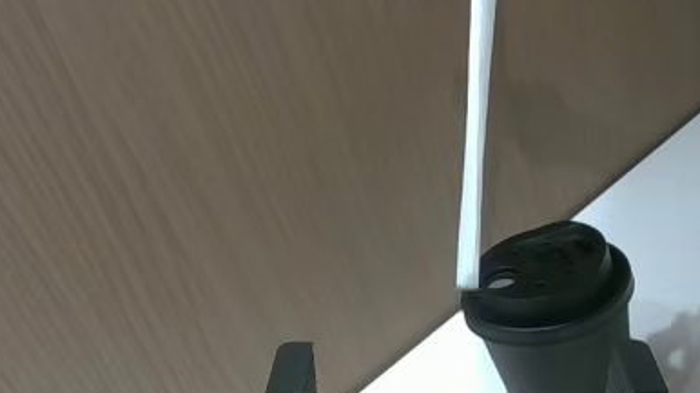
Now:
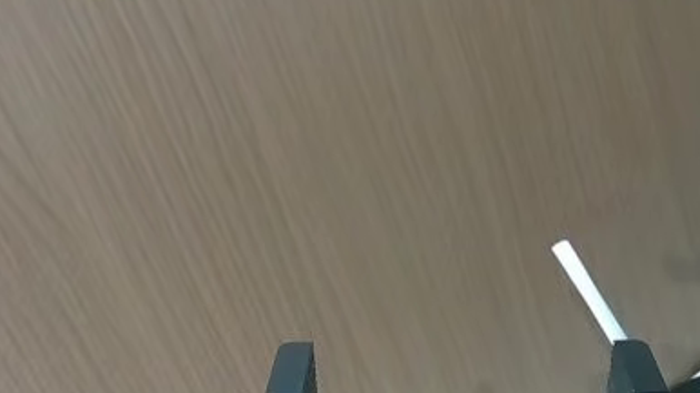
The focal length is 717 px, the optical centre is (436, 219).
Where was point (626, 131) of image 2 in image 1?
[449, 13]
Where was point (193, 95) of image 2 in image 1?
out of view
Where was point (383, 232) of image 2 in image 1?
[194, 112]
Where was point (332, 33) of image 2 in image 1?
out of view
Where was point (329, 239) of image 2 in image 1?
[133, 119]
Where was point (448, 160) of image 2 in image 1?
[261, 37]
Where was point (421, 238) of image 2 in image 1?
[237, 118]
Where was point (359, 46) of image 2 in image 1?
out of view
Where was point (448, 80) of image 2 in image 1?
out of view
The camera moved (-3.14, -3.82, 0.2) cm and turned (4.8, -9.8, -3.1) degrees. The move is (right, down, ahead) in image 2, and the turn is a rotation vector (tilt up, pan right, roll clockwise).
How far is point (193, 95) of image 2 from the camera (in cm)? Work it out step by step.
In image 1: out of view, so can't triangulate
Estimated depth ≈ 34.5 cm
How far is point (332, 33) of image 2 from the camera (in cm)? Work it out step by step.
In image 1: out of view, so can't triangulate
Estimated depth ≈ 37.9 cm
